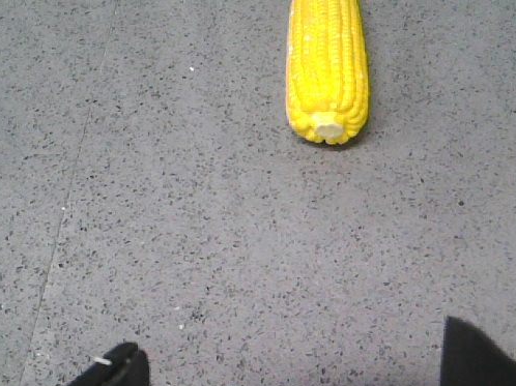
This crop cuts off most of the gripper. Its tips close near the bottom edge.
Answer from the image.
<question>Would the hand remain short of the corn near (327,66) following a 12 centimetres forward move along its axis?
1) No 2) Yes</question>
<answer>2</answer>
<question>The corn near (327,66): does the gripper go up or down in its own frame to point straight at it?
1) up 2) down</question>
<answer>1</answer>
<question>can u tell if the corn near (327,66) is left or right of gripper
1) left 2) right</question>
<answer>2</answer>
